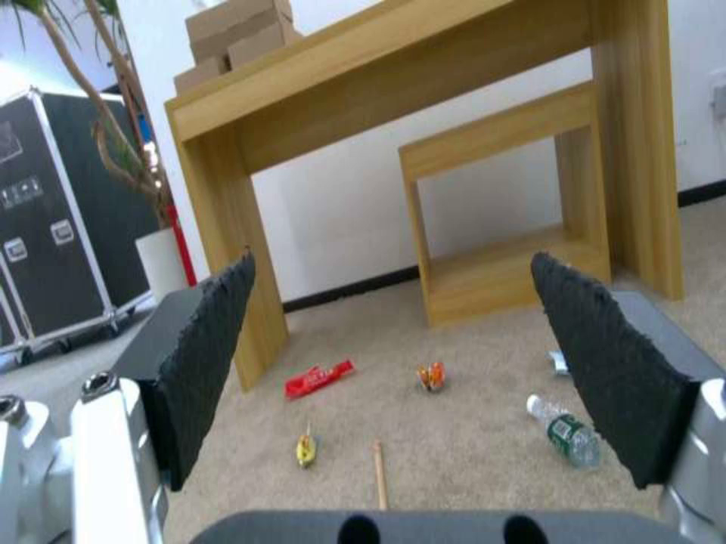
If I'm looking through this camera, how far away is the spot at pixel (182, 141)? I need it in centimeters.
115 centimeters
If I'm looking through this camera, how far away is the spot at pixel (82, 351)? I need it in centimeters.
254 centimeters
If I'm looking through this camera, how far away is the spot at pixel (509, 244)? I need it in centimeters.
145 centimeters
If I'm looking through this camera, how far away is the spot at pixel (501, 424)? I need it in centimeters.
79 centimeters
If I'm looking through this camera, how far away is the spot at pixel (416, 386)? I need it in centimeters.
100 centimeters
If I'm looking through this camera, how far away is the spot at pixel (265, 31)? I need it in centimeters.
105 centimeters
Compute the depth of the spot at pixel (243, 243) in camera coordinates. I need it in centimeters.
138 centimeters
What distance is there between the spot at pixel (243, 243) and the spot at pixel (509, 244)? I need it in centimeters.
104 centimeters
